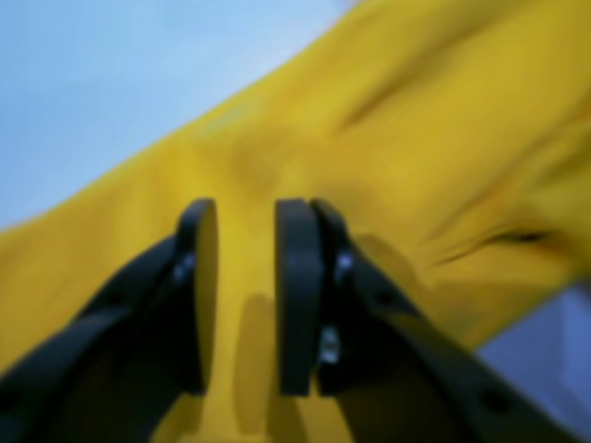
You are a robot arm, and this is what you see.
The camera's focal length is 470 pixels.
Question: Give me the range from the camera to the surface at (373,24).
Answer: Depth: 207 millimeters.

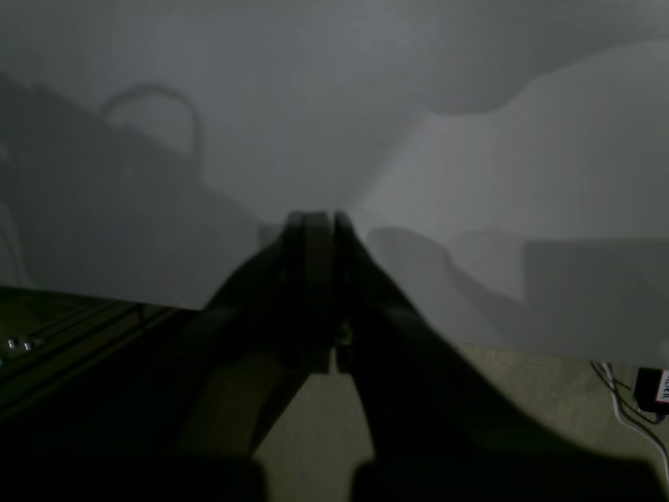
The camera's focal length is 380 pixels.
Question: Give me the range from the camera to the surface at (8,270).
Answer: Depth: 247 millimeters.

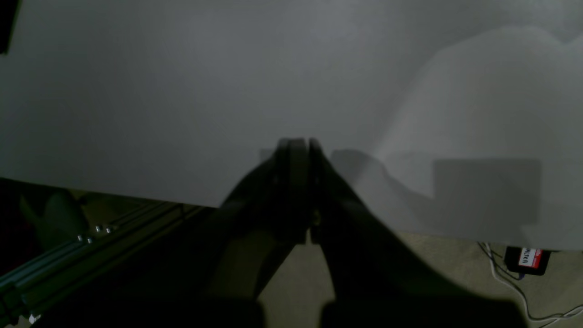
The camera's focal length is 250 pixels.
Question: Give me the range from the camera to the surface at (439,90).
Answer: Depth: 134 millimeters.

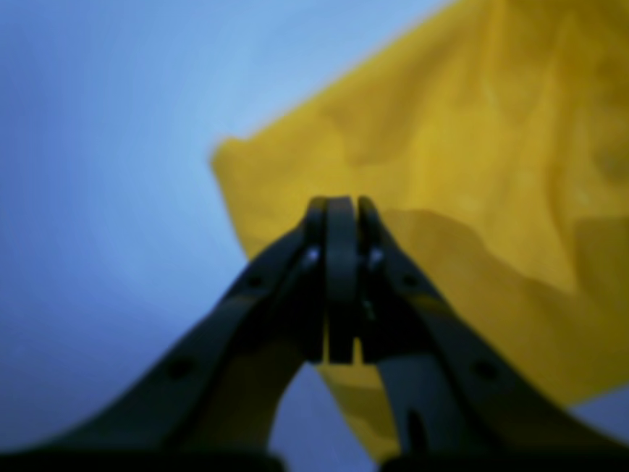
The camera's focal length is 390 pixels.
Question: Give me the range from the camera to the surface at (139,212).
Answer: Depth: 204 millimeters.

